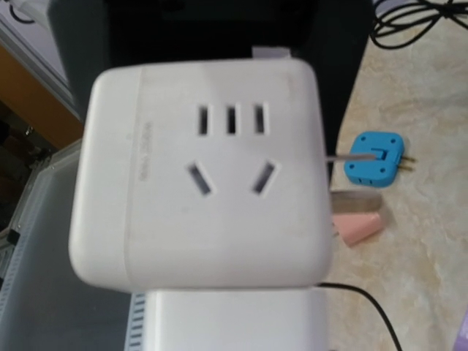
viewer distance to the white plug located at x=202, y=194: 0.078 meters
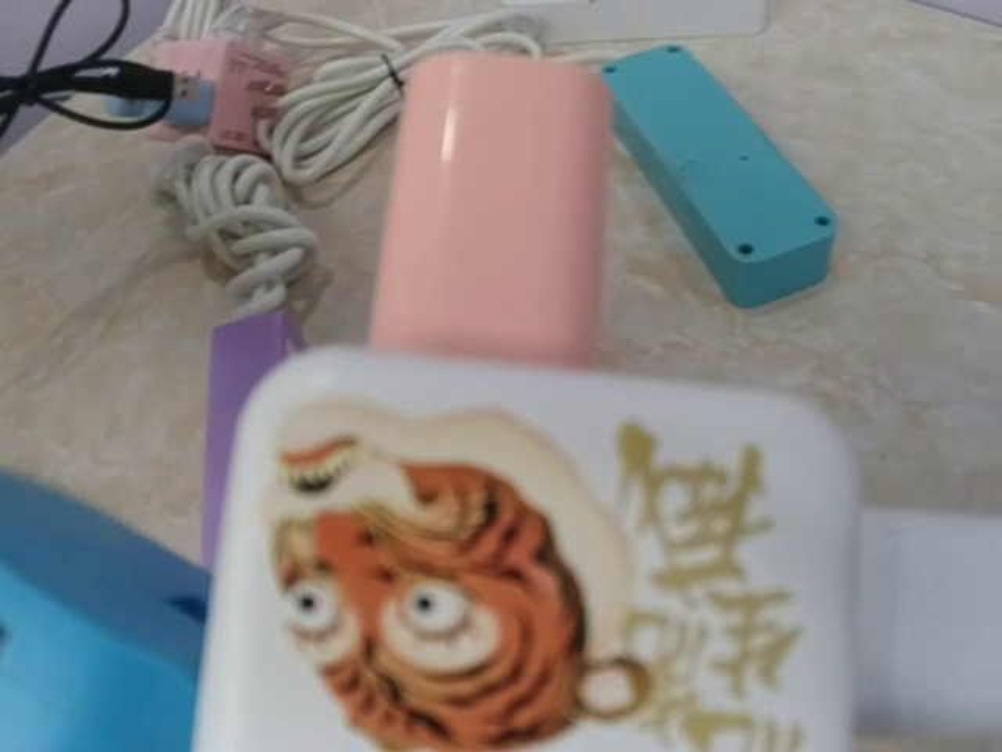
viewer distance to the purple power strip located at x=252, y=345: 0.312 meters
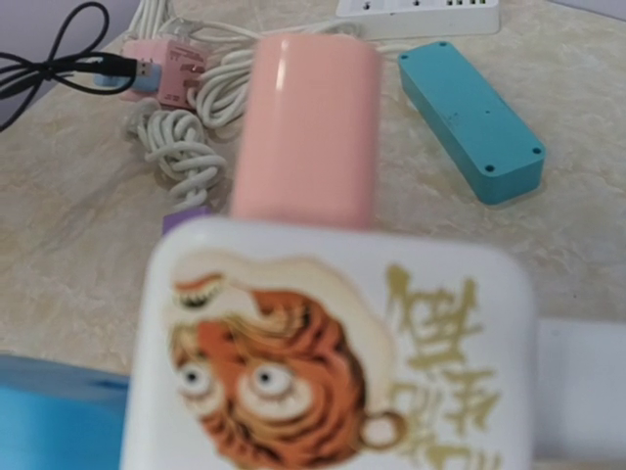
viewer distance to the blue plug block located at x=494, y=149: 0.322 meters
